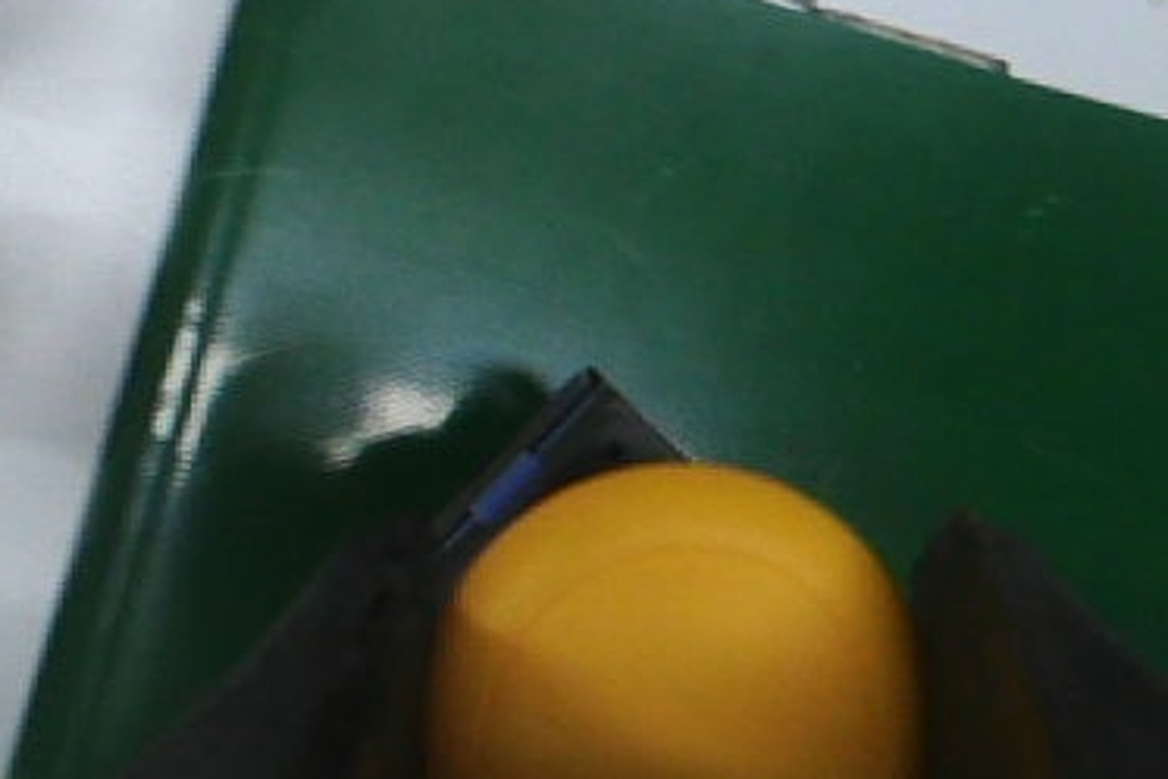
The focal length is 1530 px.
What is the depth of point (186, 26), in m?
0.27
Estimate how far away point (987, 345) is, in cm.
22.7
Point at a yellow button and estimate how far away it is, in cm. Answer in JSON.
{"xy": [677, 664], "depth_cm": 11.2}
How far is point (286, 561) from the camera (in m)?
0.20
